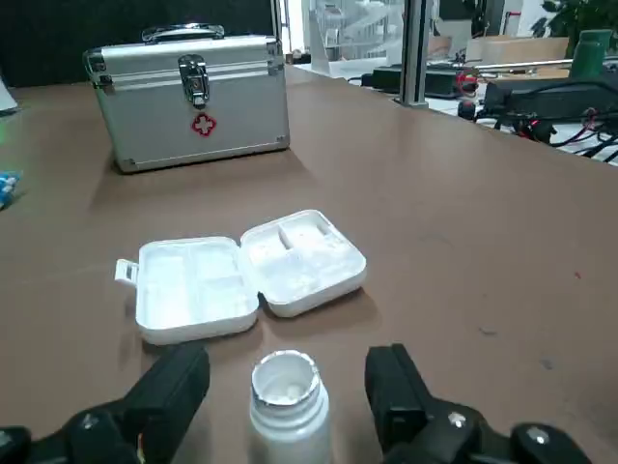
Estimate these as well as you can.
deeper object, the medicine bottle vs the medicine box: the medicine box
depth reading for the silver case: 49.1 cm
est. length of the silver case: 24.2 cm
the silver case est. width: 15.3 cm
